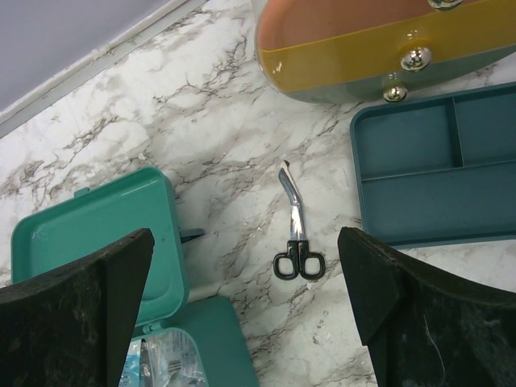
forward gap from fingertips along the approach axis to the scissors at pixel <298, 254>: 0.11 meters.
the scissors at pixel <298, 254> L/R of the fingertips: Right.
